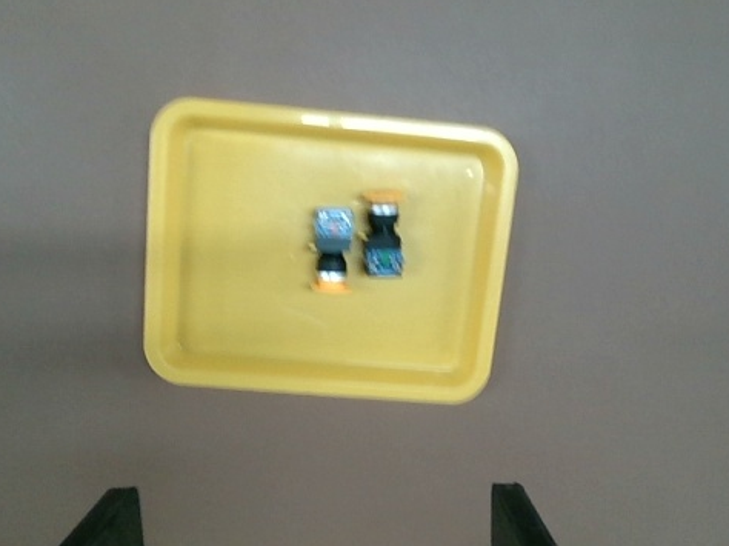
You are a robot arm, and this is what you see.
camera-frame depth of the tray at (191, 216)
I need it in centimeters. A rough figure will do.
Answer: approximately 57 centimeters
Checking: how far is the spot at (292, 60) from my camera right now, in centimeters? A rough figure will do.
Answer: approximately 55 centimeters
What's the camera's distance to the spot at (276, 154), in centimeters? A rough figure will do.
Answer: approximately 57 centimeters
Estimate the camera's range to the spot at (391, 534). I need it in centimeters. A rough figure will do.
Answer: approximately 64 centimeters
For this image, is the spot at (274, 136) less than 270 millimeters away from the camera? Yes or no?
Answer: no
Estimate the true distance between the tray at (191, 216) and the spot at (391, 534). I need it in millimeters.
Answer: approximately 395 millimeters
